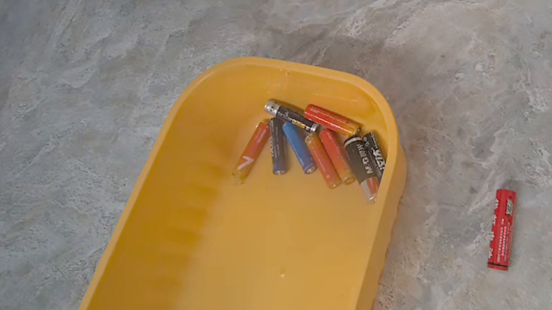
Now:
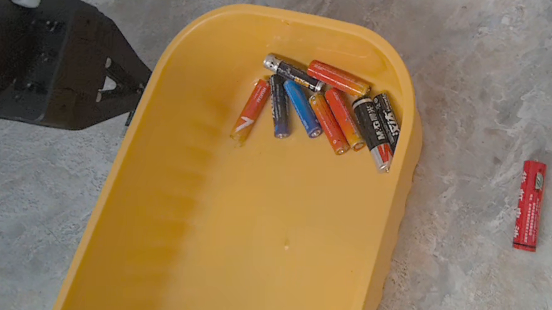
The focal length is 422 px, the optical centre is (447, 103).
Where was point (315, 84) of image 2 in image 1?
[310, 125]
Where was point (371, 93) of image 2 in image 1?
[361, 132]
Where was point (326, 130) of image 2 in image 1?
[320, 167]
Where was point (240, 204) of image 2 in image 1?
[240, 237]
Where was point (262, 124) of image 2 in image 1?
[262, 162]
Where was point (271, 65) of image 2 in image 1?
[272, 109]
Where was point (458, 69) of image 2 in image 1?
[438, 110]
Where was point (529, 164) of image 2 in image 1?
[500, 192]
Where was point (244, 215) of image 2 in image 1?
[243, 248]
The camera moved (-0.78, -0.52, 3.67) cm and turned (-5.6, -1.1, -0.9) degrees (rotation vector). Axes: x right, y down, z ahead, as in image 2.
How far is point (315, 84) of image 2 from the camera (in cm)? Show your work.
Same point in image 1: (310, 125)
Lens distortion: small
Corrected for the turn = (310, 125) rotated by (5.6, 1.1, 0.9) degrees = (319, 82)
Parallax in x = 319 − 315 = 4 px, too small to triangulate
Estimated depth ≈ 29.2 cm
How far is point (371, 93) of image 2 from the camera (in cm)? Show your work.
Same point in image 1: (361, 132)
Lens distortion: small
Corrected for the turn = (361, 132) rotated by (5.6, 1.1, 0.9) degrees = (369, 89)
Parallax in y = 89 − 93 = -4 px, too small to triangulate
Estimated depth ≈ 29.0 cm
